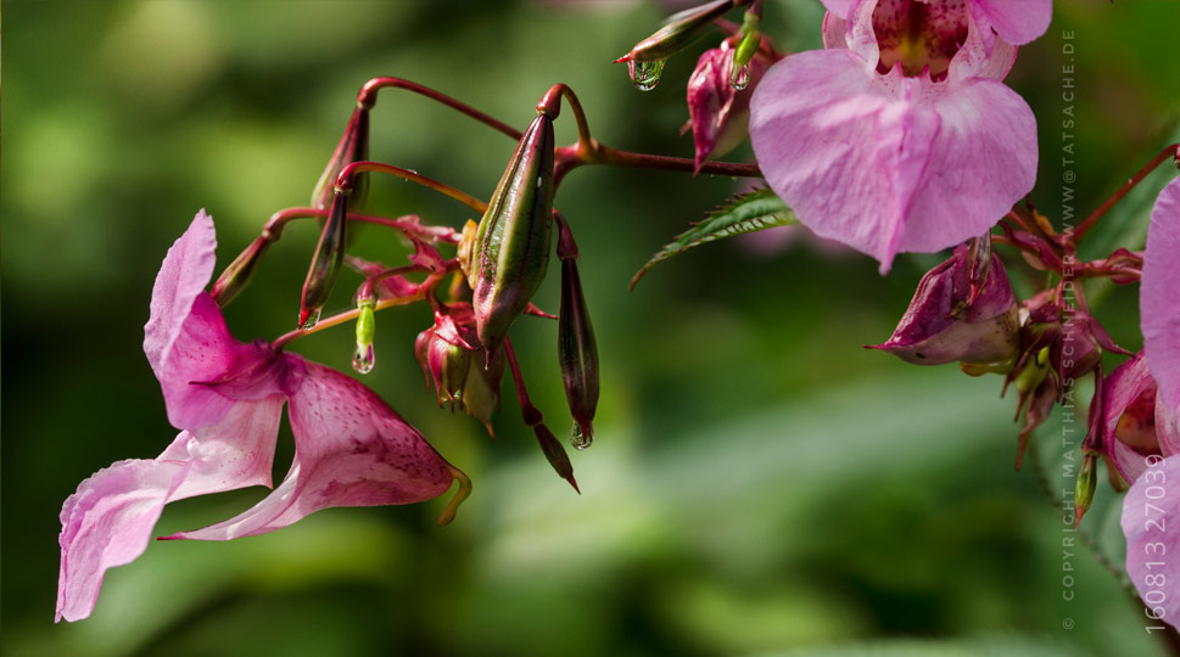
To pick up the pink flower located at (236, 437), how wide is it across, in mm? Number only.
33

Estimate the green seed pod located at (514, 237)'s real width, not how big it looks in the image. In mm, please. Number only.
7

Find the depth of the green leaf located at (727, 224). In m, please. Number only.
0.191

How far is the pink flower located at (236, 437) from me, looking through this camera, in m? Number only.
0.186

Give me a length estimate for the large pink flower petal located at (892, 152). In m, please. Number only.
0.028

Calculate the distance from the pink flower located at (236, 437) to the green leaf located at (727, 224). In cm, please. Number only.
5.9

